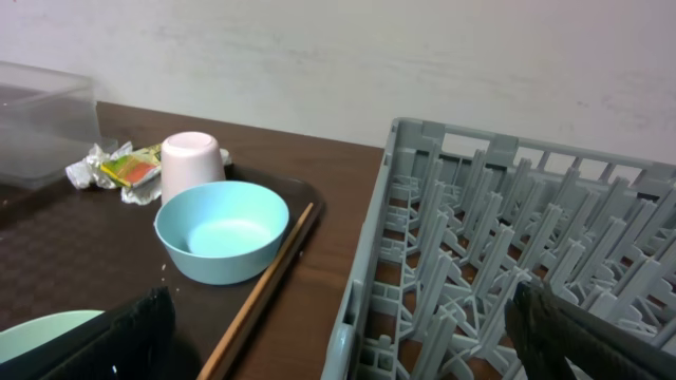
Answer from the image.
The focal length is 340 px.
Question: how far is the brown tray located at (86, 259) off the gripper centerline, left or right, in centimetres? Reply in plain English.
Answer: The off-center distance of the brown tray located at (86, 259) from the gripper centerline is 23 centimetres left.

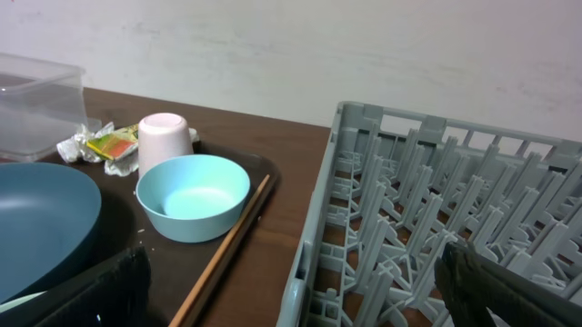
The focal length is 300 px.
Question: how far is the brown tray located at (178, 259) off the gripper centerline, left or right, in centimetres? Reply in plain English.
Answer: The off-center distance of the brown tray located at (178, 259) from the gripper centerline is 11 centimetres left.

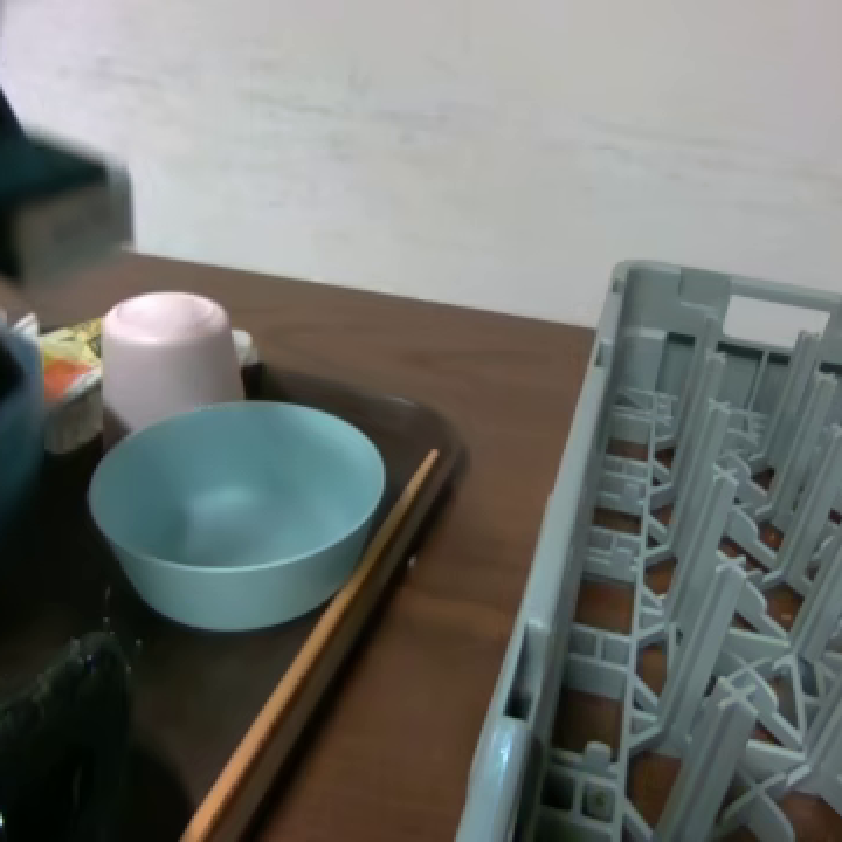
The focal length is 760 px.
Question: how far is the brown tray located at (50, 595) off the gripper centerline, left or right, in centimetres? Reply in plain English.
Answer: The off-center distance of the brown tray located at (50, 595) from the gripper centerline is 18 centimetres left.

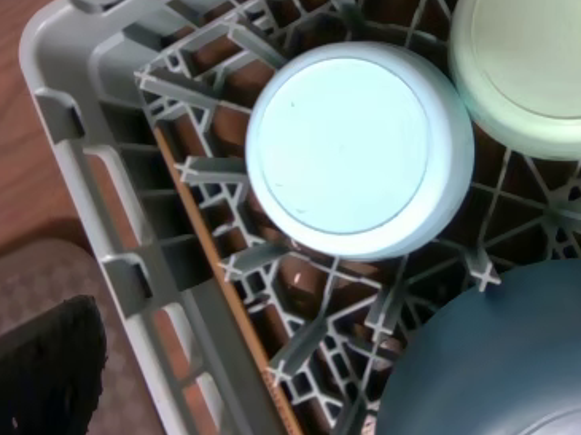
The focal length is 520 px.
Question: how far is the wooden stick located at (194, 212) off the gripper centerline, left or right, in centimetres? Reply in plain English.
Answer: The off-center distance of the wooden stick located at (194, 212) from the gripper centerline is 10 centimetres left.

